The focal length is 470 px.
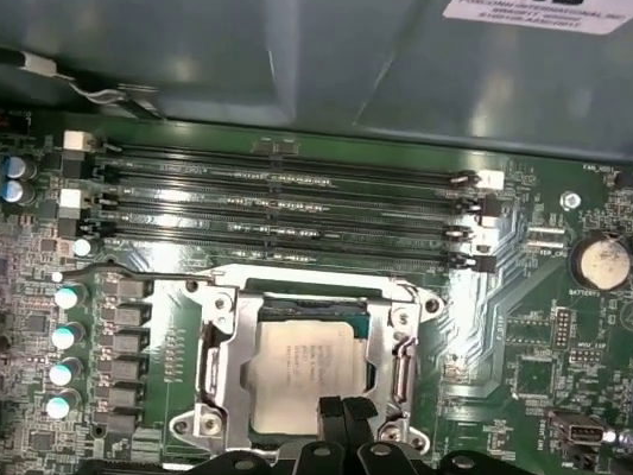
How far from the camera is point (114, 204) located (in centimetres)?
17.6

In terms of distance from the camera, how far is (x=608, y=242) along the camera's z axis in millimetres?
183

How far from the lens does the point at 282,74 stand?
0.419 feet

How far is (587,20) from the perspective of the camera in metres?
0.079

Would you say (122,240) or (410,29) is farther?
(122,240)

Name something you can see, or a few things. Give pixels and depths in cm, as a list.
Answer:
- green motherboard (518, 352): 18.9 cm
- round coin battery (600, 260): 18.3 cm

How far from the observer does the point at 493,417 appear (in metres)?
0.189

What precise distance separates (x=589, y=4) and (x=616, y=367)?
0.550 feet

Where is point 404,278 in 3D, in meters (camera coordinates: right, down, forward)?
(0.034, 0.016, 0.183)

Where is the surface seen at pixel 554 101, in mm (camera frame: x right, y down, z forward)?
(63, -36, 125)

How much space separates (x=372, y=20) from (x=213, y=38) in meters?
0.043

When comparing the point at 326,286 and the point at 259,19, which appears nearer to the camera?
the point at 259,19

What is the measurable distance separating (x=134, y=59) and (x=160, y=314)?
0.094 meters

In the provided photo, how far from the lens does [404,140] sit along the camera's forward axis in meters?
0.182

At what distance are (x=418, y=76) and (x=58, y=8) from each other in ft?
0.274

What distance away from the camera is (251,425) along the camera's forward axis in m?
0.176

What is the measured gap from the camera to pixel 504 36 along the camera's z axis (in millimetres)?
88
